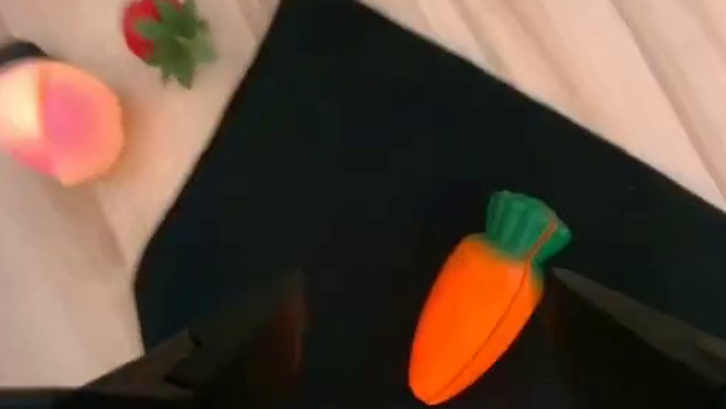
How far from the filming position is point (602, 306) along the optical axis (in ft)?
0.273

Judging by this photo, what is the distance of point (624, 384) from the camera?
0.077 m

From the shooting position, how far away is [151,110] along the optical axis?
0.240 meters

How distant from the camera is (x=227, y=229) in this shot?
0.750ft

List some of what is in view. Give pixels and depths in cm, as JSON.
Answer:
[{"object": "carrot", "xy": [484, 303], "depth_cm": 18.1}, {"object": "black cloth", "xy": [360, 158], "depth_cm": 21.7}]

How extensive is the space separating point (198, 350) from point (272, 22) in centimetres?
18.9

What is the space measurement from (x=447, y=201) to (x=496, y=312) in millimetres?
54

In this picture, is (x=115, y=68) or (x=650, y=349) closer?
(x=650, y=349)

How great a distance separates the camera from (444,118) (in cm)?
21.0

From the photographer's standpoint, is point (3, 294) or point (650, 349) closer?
point (650, 349)

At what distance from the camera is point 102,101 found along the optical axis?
217 millimetres

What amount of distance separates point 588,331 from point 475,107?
138 mm

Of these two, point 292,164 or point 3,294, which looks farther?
point 3,294

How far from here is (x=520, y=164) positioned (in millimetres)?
205

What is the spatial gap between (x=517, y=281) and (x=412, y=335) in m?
0.058

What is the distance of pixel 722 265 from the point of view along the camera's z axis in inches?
7.49

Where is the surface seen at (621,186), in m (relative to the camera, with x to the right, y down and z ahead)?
(0.110, -0.007, 0.198)

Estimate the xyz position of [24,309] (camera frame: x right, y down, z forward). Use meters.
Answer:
(-0.174, 0.054, 0.253)
